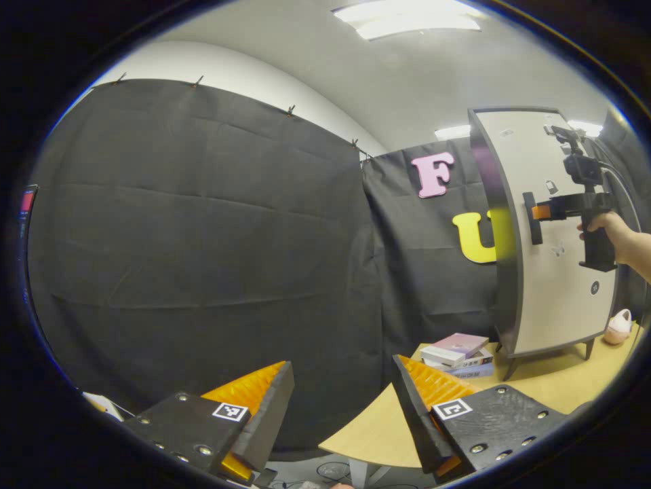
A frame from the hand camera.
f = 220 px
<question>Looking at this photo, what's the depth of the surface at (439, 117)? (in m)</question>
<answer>Around 2.271 m</answer>
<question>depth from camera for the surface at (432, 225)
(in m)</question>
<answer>Around 1.160 m</answer>
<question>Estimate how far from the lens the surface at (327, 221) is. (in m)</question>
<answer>Around 1.087 m</answer>
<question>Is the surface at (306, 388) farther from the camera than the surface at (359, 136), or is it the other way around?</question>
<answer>The surface at (359, 136)</answer>
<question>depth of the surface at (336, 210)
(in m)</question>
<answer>Around 1.165 m</answer>
